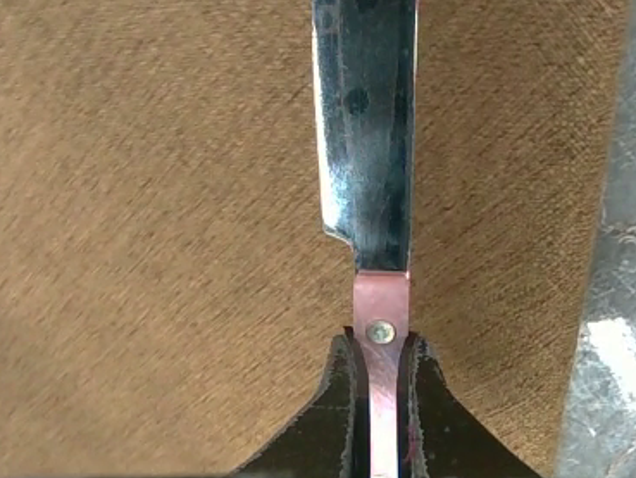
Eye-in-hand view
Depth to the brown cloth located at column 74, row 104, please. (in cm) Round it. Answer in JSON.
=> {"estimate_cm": 18}
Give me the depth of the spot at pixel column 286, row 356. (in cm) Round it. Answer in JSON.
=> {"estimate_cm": 18}
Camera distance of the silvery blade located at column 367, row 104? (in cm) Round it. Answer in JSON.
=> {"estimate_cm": 12}
